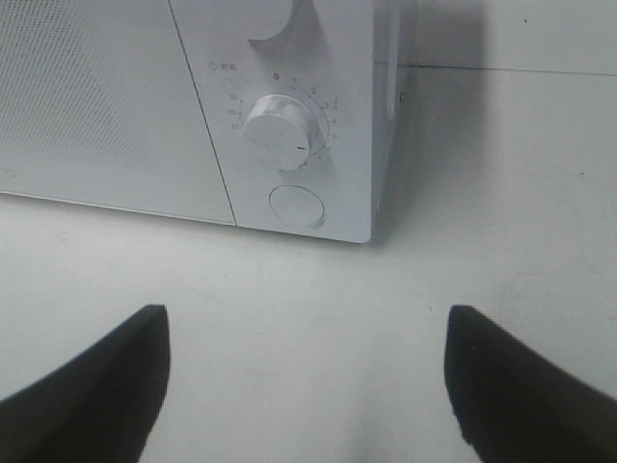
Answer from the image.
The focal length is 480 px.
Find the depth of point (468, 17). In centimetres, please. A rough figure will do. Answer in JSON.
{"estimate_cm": 55}
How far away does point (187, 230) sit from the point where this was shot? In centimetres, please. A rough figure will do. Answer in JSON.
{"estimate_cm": 36}
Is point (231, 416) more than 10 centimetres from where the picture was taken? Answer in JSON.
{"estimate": true}
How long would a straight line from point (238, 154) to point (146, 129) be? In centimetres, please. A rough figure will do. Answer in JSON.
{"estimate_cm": 6}
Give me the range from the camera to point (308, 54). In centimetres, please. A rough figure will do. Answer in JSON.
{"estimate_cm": 22}
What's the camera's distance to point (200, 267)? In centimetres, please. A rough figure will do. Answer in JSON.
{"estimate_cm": 33}
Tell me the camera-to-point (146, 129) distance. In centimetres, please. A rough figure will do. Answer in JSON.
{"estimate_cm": 29}
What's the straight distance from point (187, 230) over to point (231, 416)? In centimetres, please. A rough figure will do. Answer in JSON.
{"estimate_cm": 15}
